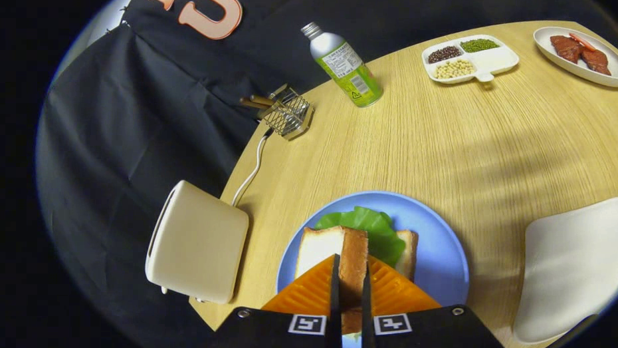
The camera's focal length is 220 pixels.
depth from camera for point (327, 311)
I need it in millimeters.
78 mm

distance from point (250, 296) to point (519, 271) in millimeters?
363 mm

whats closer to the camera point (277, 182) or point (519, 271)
Point (519, 271)

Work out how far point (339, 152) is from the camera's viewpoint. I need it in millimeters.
355 mm

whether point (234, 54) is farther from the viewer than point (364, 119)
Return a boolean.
True

